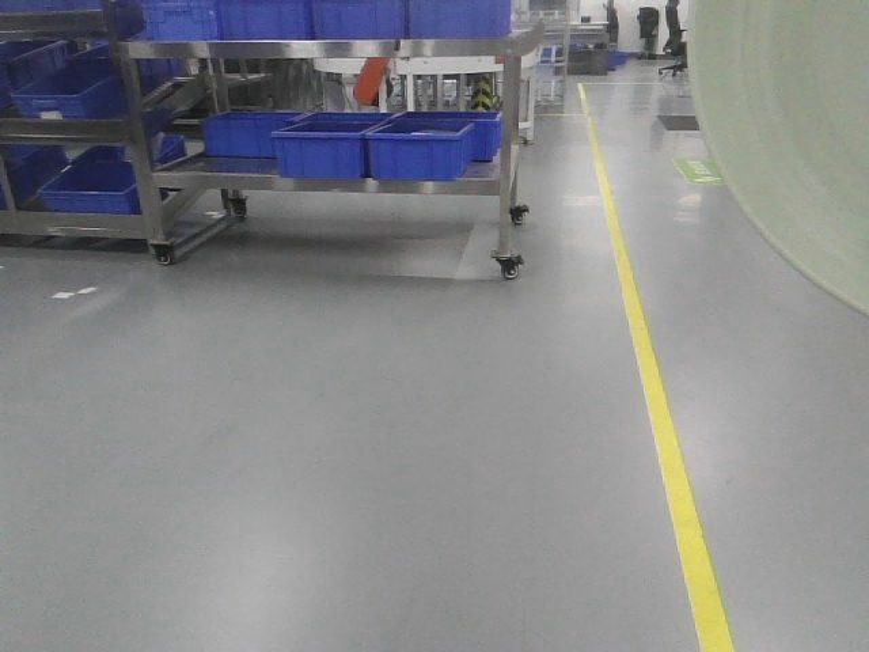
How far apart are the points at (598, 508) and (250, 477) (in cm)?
78.2
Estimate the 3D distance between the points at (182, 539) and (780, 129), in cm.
136.4
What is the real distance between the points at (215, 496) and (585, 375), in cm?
102.5
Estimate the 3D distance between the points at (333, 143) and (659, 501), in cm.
172.2
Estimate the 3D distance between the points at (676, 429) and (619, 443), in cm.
18.0
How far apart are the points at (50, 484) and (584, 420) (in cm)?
128.3
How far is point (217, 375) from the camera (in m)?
1.93
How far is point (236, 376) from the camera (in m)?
1.93
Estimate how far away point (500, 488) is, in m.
1.48
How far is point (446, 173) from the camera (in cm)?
252.6
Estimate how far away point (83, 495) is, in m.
1.49
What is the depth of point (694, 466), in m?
1.52
